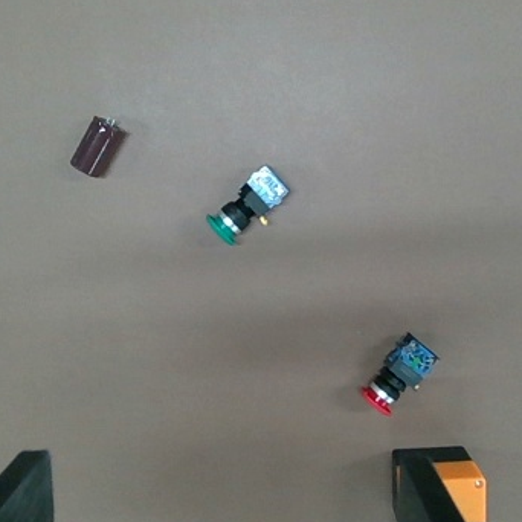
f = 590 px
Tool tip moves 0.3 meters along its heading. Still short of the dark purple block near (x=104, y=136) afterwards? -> yes
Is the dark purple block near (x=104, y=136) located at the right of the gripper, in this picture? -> no
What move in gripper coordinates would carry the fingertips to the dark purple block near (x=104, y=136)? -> left by 0.137 meters, up by 0.122 meters and forward by 0.397 meters
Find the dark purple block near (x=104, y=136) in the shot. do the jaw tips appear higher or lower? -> lower
